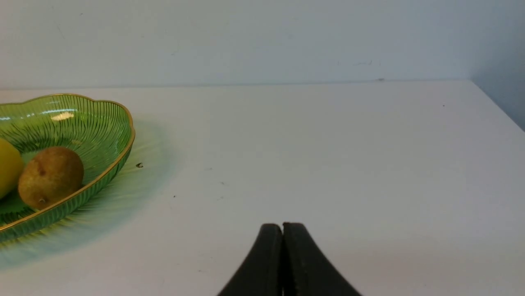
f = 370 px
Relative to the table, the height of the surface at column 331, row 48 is 5.3 cm.
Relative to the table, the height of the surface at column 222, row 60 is 3.9 cm.
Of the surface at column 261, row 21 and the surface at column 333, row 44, the surface at column 333, row 44 is lower.
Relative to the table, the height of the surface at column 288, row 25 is 8.7 cm.
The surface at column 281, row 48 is 5.5 cm above the table.
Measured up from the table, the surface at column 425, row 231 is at 0.0 cm.
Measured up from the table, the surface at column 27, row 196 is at 3.7 cm.
